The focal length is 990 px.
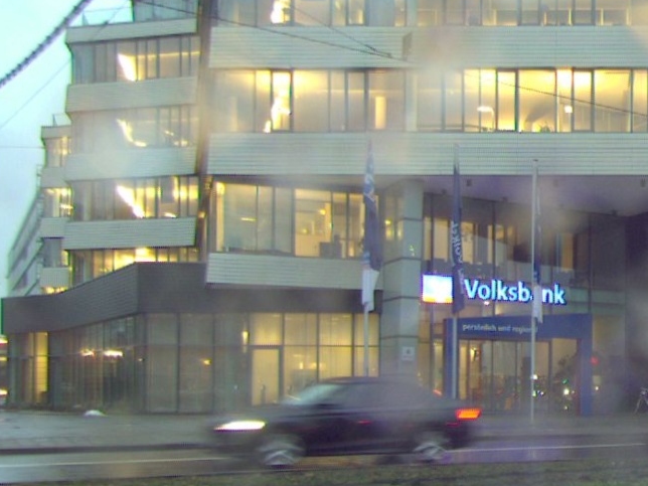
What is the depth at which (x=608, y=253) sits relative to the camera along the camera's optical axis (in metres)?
43.5

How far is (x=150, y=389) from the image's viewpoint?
40590mm

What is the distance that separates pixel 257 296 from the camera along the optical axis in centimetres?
3949

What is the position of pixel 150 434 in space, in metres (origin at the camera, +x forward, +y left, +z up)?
(19.85, 3.20, -3.51)

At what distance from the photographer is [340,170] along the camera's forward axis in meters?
37.5

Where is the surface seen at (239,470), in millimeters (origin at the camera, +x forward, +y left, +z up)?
(14404, 1167, -3075)

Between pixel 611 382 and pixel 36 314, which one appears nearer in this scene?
pixel 611 382

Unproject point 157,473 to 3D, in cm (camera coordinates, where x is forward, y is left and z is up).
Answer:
(1383, 217, -296)

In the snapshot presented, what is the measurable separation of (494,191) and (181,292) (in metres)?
12.6

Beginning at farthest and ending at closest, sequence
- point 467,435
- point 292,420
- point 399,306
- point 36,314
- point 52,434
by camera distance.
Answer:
point 36,314, point 399,306, point 52,434, point 467,435, point 292,420

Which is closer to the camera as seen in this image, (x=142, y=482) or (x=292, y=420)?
(x=142, y=482)

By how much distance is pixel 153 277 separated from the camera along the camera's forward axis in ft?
133

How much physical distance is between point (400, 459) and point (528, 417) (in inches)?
461

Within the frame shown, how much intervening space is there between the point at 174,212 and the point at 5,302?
33.3 feet

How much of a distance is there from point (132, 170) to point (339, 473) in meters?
46.9

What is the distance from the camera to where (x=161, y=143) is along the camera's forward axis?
190ft

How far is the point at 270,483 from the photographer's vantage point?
12468 mm

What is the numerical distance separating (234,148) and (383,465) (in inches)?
940

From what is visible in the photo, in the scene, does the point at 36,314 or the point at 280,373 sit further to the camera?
the point at 36,314

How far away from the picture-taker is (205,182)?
133ft

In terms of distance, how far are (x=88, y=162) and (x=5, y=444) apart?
1667 inches

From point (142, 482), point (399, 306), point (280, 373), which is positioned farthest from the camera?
point (280, 373)

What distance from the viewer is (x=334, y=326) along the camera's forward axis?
39.2 meters
